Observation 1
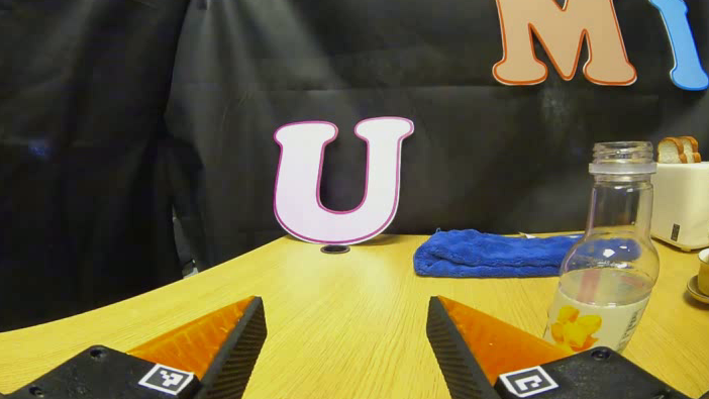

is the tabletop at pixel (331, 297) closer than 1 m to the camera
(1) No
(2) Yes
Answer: (2)
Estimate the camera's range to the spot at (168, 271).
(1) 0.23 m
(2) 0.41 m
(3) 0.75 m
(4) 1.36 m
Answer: (3)
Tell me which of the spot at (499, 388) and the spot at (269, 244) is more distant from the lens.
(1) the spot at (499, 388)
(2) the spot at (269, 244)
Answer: (2)
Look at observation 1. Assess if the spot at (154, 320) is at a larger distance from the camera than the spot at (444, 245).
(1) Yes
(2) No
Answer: (2)
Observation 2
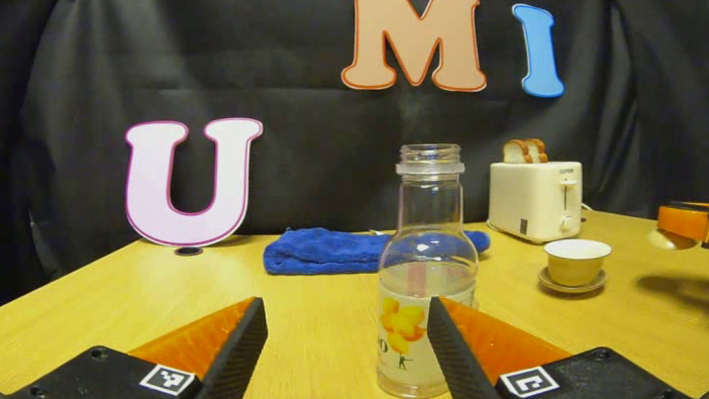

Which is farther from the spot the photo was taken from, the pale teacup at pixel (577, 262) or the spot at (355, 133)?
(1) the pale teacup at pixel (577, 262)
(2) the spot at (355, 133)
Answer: (2)
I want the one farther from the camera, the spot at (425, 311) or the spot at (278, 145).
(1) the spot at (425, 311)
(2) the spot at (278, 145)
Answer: (2)
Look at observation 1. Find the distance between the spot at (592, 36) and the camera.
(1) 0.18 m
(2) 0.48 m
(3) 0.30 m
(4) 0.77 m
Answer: (2)
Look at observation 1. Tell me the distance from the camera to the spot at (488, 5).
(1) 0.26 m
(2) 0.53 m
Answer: (2)
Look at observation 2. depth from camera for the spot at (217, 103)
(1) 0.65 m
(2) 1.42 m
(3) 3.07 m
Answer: (1)
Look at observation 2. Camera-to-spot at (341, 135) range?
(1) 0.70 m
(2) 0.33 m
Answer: (1)
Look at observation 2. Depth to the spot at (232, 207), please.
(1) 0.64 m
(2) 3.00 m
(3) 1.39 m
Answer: (1)
